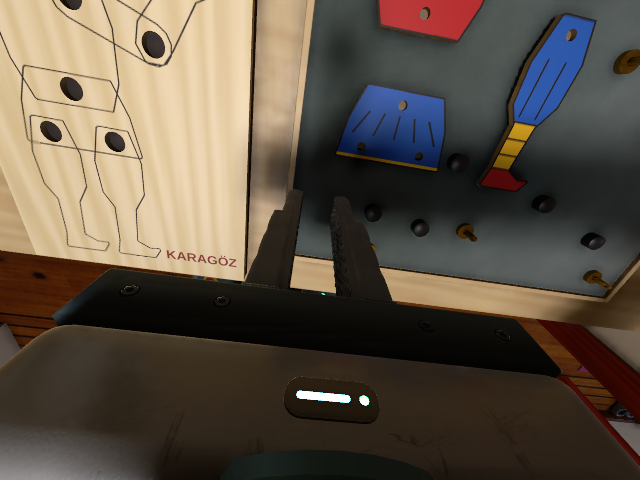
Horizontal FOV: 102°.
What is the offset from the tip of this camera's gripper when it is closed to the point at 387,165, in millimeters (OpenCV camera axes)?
(66, -44, 36)

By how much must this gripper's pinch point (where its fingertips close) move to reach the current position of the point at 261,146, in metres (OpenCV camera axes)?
(-0.052, -0.062, 0.036)

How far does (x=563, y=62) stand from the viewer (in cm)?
19.6

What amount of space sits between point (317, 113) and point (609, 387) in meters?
0.852

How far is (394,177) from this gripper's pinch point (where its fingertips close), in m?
0.091

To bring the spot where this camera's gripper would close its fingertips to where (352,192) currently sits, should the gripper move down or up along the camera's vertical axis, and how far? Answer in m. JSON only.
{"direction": "up", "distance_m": 0.021}

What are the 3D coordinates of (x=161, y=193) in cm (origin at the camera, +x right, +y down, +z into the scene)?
(-15.1, -4.4, 24.7)

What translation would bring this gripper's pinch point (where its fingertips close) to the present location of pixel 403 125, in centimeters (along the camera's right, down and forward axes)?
(7.2, -6.9, 0.9)

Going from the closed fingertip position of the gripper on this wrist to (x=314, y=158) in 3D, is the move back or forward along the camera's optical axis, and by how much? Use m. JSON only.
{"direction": "forward", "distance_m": 0.033}

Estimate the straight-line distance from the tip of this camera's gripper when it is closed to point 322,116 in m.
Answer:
0.082

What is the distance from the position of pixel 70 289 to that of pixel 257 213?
1536mm

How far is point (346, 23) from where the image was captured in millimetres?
194

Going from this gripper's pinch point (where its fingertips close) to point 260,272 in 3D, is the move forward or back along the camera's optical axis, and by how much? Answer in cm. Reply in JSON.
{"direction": "back", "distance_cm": 10.5}

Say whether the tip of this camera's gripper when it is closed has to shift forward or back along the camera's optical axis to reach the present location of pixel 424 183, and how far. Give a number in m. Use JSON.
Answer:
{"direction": "forward", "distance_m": 0.044}

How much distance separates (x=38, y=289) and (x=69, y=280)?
7.18 inches

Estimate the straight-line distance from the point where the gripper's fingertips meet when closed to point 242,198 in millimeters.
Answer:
85

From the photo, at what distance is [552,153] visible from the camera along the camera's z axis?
0.782ft

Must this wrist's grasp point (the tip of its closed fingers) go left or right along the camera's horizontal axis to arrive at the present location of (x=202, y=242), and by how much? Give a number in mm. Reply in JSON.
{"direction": "left", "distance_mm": 121}

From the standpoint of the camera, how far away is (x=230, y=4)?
0.183 metres

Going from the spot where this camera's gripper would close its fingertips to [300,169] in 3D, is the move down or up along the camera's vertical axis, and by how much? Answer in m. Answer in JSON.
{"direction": "up", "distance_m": 0.041}
